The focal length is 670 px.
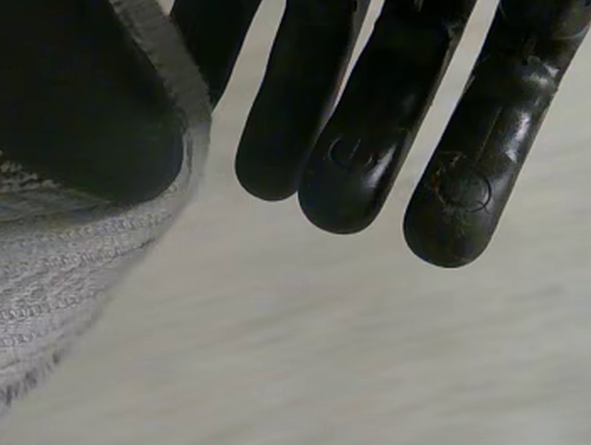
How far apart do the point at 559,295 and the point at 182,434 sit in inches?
12.76

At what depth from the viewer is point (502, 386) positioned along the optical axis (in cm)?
54.3

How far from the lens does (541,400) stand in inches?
21.61

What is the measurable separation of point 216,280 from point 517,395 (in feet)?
0.859

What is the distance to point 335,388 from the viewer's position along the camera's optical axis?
20.30 inches

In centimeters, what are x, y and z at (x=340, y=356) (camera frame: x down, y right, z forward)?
(10.4, 3.5, 51.8)

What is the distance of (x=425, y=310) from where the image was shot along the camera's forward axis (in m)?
0.534

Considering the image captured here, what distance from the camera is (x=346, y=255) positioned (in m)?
0.524

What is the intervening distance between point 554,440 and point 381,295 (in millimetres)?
189

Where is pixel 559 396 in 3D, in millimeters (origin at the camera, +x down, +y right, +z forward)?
(143, 216, 552)

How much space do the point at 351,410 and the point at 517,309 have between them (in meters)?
0.160

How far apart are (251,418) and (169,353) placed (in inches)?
3.19

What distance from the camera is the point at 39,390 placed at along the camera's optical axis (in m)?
0.471

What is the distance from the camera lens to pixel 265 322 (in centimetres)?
50.8

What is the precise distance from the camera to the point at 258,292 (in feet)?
1.668

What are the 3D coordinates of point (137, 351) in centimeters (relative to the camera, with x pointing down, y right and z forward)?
(9.6, -11.9, 48.7)

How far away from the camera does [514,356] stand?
1.793 ft
